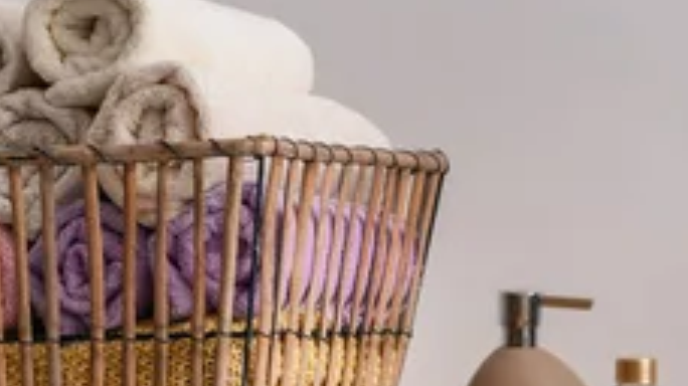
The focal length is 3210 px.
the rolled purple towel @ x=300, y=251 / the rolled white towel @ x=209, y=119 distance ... 0.1 meters
